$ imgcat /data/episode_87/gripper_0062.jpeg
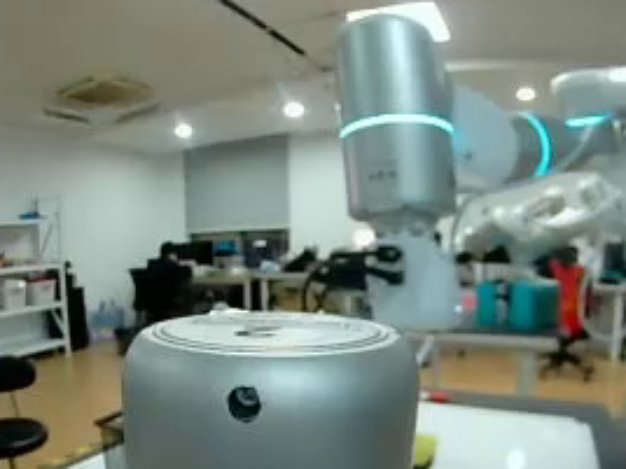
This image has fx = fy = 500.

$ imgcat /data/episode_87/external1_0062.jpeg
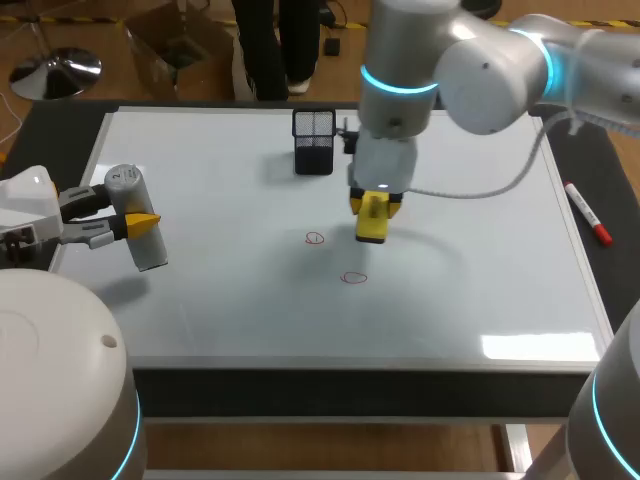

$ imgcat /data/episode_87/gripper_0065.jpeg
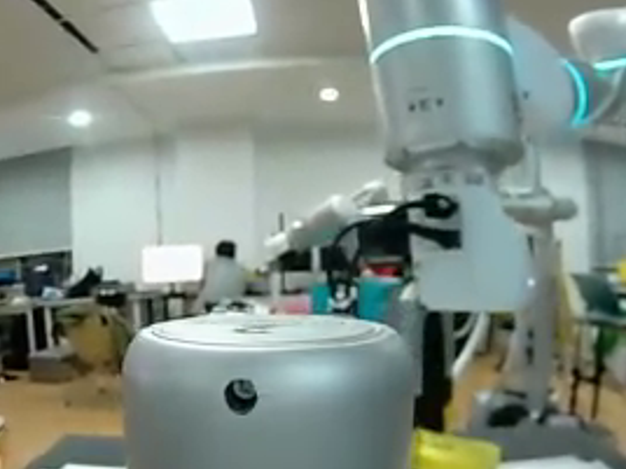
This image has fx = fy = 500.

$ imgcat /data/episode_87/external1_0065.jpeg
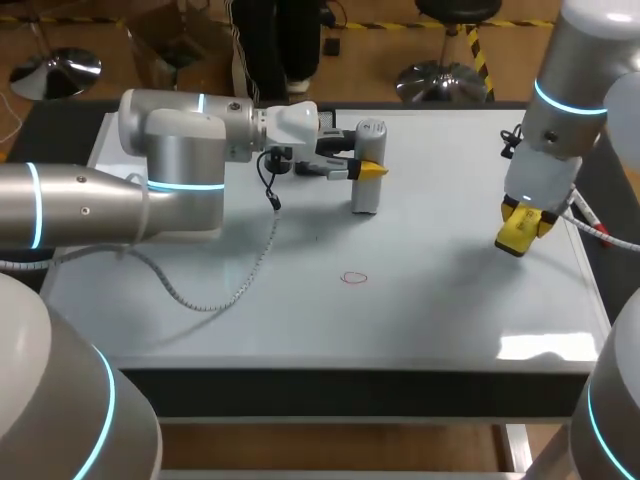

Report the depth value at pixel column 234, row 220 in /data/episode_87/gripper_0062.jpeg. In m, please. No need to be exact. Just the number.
6.1
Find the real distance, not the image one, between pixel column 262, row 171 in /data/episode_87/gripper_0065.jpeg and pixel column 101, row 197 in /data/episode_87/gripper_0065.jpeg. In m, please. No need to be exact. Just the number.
1.7
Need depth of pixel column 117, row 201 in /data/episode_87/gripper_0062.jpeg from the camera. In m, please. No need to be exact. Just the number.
5.7
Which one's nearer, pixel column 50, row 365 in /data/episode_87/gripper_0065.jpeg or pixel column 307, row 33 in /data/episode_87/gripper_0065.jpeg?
pixel column 307, row 33 in /data/episode_87/gripper_0065.jpeg
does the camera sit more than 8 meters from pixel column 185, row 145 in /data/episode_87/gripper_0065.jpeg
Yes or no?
No
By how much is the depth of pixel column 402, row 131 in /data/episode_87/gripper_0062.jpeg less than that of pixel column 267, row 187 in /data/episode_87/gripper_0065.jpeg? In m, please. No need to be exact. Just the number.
4.5
